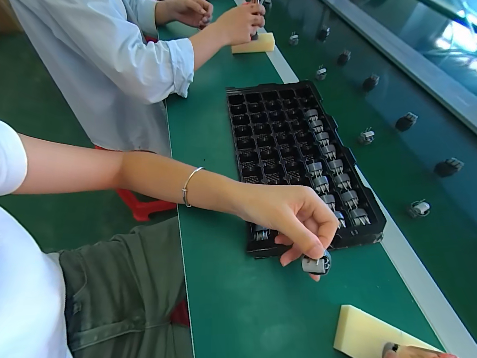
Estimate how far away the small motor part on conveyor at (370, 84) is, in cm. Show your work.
Opposite edges: (377, 75), (363, 90)
Physical size ~ 5.2 cm
Size in pixels = sqrt((377 - 363)**2 + (90 - 75)**2) = 21 px
Focal length ~ 210 px
Depth = focal length * physical size / size in pixels = 210 * 5.2 / 21 = 52.0 cm
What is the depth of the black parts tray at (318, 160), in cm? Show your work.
Opposite edges: (308, 81), (330, 249)
Physical size ~ 31.9 cm
Size in pixels = sqrt((330 - 308)**2 + (249 - 81)**2) = 169 px
Depth = focal length * physical size / size in pixels = 210 * 31.9 / 169 = 39.6 cm
